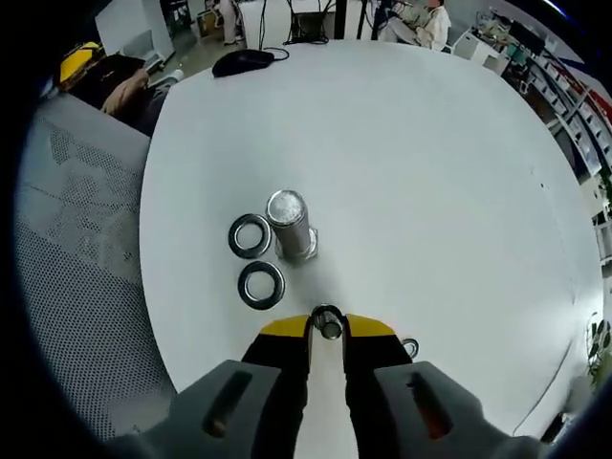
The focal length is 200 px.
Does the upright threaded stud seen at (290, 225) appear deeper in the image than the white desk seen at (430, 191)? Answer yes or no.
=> no
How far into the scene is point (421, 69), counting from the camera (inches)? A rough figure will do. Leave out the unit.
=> 11
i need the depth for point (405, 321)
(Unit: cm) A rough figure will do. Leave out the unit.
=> 13
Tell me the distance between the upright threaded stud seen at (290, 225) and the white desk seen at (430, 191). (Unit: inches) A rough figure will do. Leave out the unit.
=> 6
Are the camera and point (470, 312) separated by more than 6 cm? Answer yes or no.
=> yes
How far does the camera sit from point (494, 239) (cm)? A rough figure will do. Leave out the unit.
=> 15
